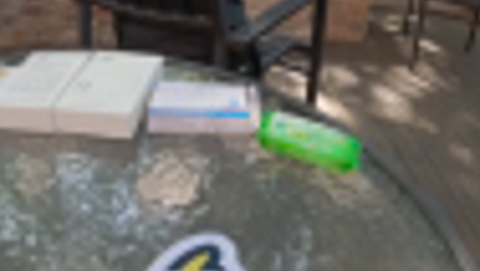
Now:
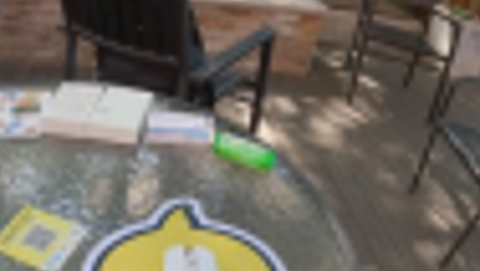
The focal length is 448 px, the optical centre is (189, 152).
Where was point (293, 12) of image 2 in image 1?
out of view
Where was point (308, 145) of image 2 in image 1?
[373, 119]
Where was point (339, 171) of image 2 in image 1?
[409, 148]
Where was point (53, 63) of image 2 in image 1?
[83, 44]
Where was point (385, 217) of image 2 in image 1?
[464, 201]
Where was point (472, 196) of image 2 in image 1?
out of view
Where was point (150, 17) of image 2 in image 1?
out of view
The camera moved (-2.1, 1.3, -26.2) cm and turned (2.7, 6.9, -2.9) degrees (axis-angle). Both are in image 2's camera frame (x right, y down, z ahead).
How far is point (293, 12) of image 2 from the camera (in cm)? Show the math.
In image 1: out of view, so can't triangulate
Estimated depth ~ 255.6 cm
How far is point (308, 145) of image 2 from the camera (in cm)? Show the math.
In image 1: (373, 119)
Lens distortion: too large to triangulate
Estimated depth ~ 212.0 cm
